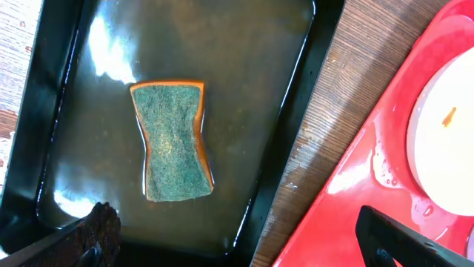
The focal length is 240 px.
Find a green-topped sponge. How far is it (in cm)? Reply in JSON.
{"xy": [172, 141], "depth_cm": 18.2}
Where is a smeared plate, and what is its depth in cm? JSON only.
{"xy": [452, 148], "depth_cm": 26.1}
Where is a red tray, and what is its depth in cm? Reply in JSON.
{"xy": [348, 200], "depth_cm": 25.2}
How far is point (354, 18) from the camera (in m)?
0.222
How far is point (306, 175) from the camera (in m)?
0.240
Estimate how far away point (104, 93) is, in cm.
19.4
